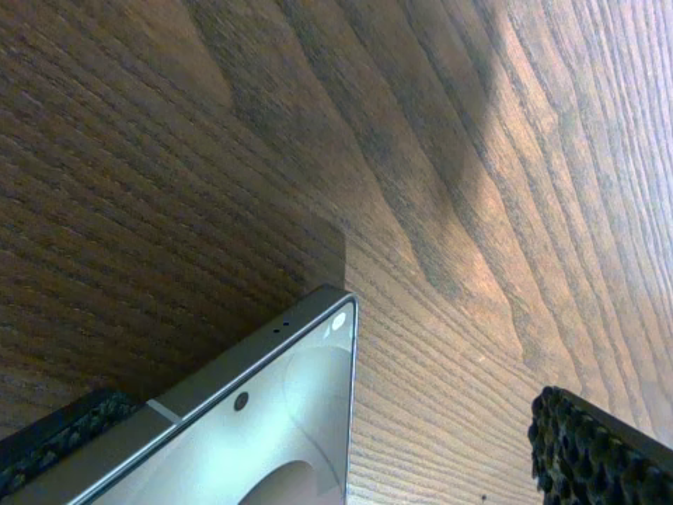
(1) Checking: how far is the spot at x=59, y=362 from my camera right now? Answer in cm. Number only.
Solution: 8.6
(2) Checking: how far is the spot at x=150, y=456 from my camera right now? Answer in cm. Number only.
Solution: 6.7
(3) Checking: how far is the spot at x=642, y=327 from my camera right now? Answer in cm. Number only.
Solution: 26.5
